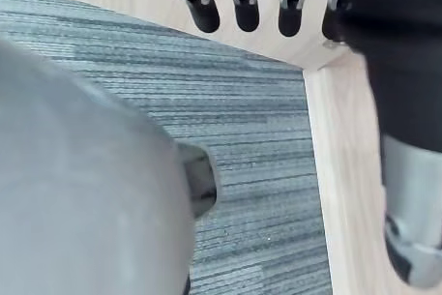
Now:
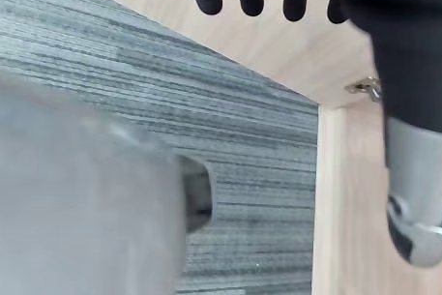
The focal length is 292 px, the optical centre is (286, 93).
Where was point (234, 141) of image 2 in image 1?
[221, 122]
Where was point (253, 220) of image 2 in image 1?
[256, 196]
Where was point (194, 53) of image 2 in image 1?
[159, 37]
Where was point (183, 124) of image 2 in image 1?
[163, 114]
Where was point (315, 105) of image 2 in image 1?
[299, 70]
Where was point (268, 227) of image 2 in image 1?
[272, 201]
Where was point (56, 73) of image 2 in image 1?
hidden
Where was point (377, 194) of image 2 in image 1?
[376, 148]
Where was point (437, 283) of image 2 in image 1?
out of view
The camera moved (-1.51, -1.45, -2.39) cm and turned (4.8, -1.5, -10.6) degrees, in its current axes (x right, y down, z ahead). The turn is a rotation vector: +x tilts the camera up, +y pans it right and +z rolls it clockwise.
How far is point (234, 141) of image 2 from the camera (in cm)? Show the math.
Same point in image 1: (221, 122)
Lens distortion: small
Without the rotation = (221, 122) rotated by (-4.8, 1.5, 10.6) degrees = (222, 135)
Disparity in x = 222 - 234 = -12 px
Pixels from centre = 222 - 286 = -64 px
Depth = (focal length × move right - pixels from centre × move ahead) / disparity = (292 × (-1.51) - (-64) × (-2.39)) / (-12) = (-440.92 - 152.96) / (-12) = -593.88 / (-12) = 49.5 cm
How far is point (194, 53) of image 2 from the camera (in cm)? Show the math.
Same point in image 1: (159, 37)
Lens distortion: small
Without the rotation = (159, 37) rotated by (-4.8, 1.5, 10.6) degrees = (180, 41)
Disparity in x = 180 - 194 = -14 px
Pixels from centre = 180 - 286 = -106 px
Depth = (focal length × move right - pixels from centre × move ahead) / disparity = (292 × (-1.51) - (-106) × (-2.39)) / (-14) = (-440.92 - 253.34) / (-14) = -694.26 / (-14) = 49.6 cm
